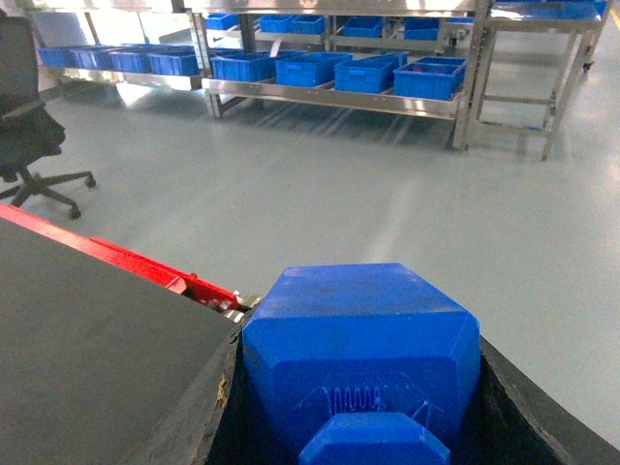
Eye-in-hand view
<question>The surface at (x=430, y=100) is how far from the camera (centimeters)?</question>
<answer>approximately 238.4cm</answer>
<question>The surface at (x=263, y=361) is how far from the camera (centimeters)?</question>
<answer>approximately 7.0cm</answer>
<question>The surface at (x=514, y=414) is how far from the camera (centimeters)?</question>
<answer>approximately 6.4cm</answer>
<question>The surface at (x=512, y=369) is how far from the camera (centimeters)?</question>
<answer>approximately 7.7cm</answer>
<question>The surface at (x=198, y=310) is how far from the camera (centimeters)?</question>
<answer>approximately 55.6cm</answer>
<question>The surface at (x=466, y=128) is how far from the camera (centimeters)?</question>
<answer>approximately 254.9cm</answer>
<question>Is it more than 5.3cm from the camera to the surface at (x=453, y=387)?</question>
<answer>yes</answer>
